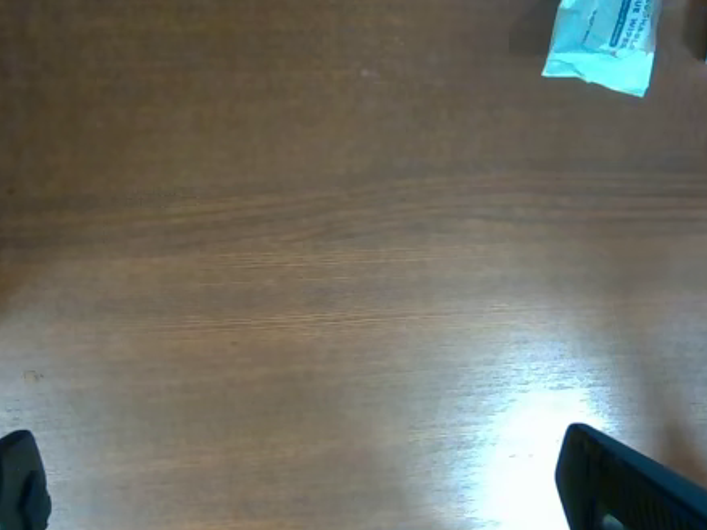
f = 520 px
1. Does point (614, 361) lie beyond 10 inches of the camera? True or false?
true
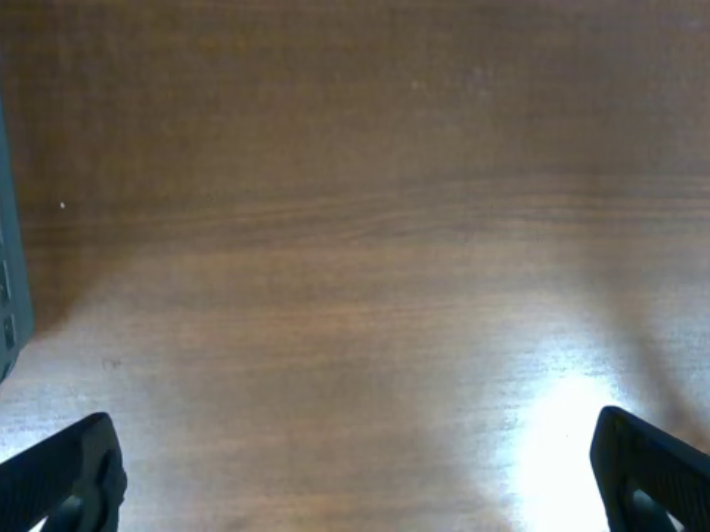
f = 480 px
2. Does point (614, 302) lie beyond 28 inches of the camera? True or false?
false
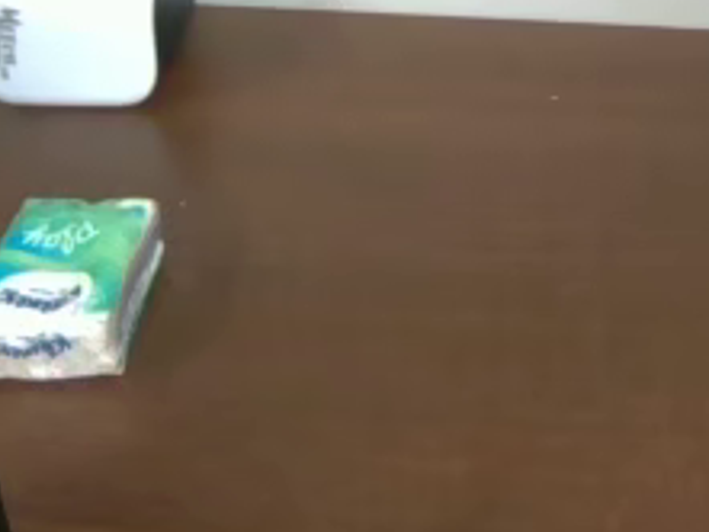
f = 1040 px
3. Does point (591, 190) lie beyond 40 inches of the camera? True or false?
false
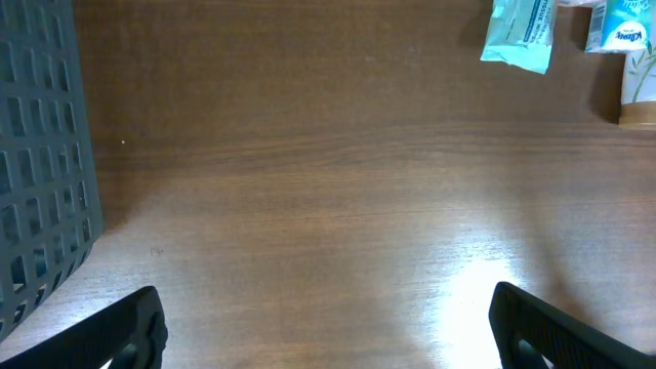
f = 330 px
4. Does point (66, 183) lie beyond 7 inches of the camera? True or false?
true
